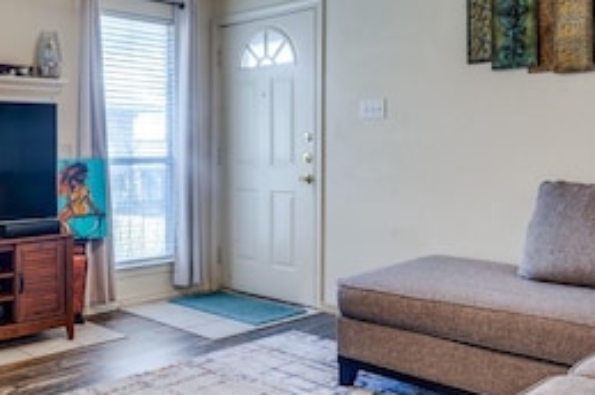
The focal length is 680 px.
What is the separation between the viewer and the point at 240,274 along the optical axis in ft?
17.6

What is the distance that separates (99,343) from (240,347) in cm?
81

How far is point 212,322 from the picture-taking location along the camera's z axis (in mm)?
4448

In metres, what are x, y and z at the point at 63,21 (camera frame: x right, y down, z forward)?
(-1.56, -1.17, 4.31)

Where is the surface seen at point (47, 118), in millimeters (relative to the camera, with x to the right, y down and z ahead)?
(-1532, -482, 3963)

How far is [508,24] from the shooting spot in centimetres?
384

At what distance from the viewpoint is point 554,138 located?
3805mm

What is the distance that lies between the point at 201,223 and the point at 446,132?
204cm

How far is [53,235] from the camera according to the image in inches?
154

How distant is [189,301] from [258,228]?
2.47ft

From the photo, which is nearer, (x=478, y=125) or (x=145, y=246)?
(x=478, y=125)

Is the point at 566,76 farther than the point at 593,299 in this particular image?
Yes

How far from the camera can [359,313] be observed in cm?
328

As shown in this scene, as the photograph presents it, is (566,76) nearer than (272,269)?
Yes

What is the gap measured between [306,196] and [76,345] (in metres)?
1.88

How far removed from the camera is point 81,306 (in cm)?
425

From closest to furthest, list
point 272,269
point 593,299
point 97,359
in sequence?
point 593,299 → point 97,359 → point 272,269

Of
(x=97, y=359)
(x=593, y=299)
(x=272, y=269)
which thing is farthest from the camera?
(x=272, y=269)

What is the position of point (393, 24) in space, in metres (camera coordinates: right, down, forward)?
(0.56, -1.07, 4.31)

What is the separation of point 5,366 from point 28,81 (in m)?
1.65

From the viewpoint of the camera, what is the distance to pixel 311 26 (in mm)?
4710

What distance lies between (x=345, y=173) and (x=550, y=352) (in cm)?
204

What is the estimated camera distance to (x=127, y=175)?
4820mm
